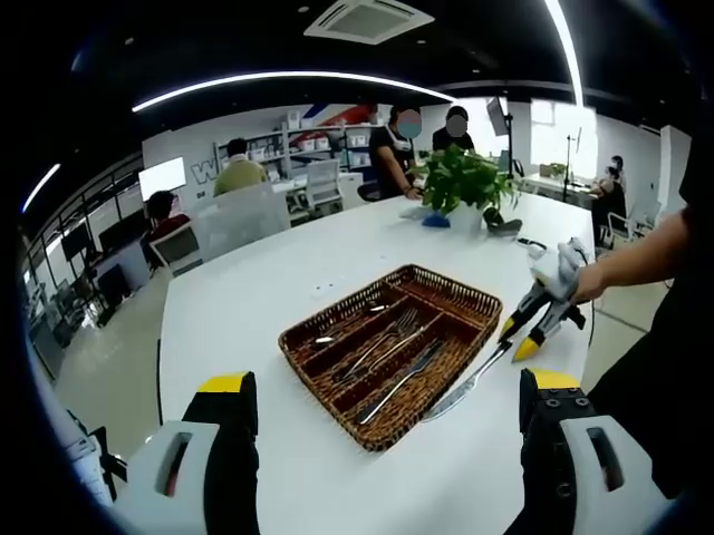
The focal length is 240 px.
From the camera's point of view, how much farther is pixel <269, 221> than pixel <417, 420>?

31.0 in

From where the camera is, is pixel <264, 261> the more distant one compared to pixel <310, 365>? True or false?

true

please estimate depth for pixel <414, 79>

152.2 in

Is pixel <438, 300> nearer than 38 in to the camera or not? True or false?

true

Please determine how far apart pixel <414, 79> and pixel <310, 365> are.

227.2 in

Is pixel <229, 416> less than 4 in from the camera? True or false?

true

